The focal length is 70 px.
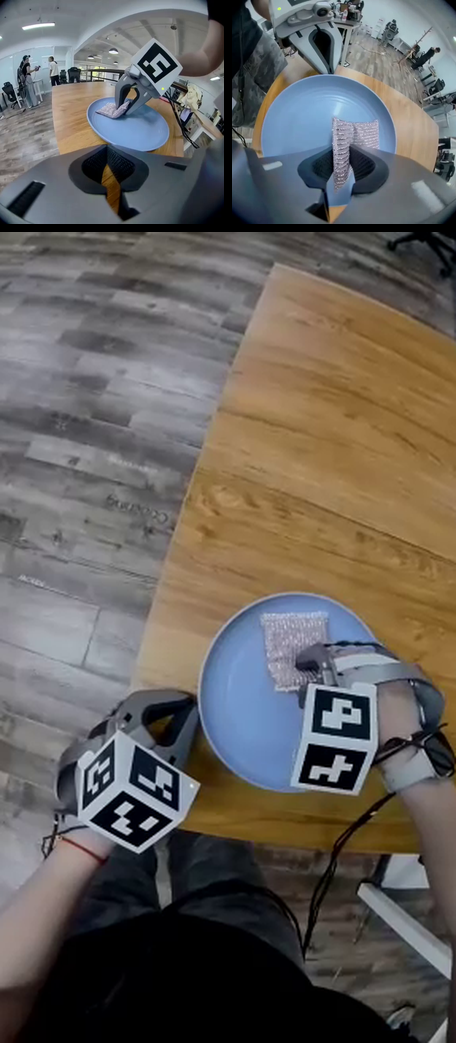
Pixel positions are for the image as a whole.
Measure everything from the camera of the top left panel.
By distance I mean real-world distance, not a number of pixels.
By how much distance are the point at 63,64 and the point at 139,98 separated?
23.320ft

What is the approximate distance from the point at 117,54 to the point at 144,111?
768.5 centimetres

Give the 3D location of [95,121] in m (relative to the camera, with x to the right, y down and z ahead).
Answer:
(-0.048, 0.028, 0.183)

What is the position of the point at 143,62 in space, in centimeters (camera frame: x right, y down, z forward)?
(6.2, -9.4, 10.3)

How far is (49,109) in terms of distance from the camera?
138.8cm

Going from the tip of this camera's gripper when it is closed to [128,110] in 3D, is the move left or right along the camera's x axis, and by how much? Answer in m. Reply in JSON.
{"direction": "right", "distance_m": 0.052}

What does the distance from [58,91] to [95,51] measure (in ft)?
23.187

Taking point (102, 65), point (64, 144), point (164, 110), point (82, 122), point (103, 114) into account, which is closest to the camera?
point (64, 144)

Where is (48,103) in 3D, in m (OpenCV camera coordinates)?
(-2.141, -0.309, 1.657)

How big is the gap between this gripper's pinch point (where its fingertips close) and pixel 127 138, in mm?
55

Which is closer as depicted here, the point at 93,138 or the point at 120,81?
the point at 93,138

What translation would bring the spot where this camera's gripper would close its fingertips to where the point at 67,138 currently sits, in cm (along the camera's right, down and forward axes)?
(-10.4, 0.9, 2.1)

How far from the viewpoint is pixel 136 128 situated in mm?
183

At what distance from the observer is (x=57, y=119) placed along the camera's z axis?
175 mm

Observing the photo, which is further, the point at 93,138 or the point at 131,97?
the point at 131,97

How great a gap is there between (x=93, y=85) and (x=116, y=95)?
0.562 metres

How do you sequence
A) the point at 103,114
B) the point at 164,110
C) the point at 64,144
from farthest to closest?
the point at 164,110 > the point at 103,114 > the point at 64,144

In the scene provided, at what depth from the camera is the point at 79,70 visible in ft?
6.824

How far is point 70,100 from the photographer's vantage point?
0.292 metres

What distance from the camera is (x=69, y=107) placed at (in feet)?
0.794

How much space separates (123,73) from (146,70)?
1.204 metres

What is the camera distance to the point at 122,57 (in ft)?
18.421

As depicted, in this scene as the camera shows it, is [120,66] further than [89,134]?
Yes

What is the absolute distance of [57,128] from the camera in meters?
0.148

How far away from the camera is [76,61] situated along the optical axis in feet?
15.587

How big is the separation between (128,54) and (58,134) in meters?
8.031

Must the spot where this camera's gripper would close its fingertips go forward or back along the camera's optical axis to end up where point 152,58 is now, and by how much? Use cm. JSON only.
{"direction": "back", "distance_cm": 2.1}
